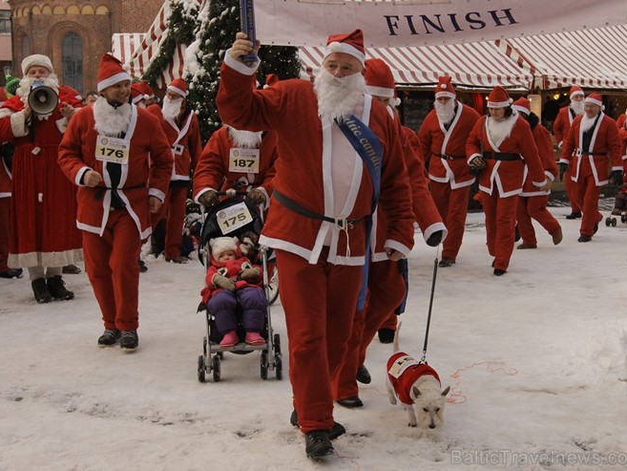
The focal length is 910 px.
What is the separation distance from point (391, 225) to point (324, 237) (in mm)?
583

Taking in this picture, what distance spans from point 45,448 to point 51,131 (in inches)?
181

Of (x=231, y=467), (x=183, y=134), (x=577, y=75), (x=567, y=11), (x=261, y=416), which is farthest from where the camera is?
(x=577, y=75)

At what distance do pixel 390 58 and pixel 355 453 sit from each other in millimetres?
13803

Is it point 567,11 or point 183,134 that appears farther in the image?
point 183,134

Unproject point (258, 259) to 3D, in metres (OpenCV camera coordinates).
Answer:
(-0.41, 0.18, 6.74)

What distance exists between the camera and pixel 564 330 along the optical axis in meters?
7.52

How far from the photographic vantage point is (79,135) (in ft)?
23.4

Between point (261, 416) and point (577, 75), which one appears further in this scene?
point (577, 75)

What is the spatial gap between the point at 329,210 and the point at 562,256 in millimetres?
7623

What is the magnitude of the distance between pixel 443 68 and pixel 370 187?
14.0 m

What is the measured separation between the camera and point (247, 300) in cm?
626

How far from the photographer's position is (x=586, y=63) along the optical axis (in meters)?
21.4

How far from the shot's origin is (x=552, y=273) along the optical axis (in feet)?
33.9

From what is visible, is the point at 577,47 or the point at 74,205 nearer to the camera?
the point at 74,205

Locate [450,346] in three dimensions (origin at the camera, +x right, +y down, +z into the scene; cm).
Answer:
(107, 86, 711)

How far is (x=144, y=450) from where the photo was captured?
482 cm

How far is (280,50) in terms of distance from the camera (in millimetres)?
12140

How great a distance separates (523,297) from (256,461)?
5.02 m

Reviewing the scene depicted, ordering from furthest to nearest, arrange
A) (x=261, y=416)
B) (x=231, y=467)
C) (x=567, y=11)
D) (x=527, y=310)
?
(x=527, y=310)
(x=567, y=11)
(x=261, y=416)
(x=231, y=467)

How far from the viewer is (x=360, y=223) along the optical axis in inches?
189

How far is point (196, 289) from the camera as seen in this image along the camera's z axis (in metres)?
9.64

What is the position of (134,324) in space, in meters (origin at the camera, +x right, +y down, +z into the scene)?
(-1.39, 0.69, 7.06)
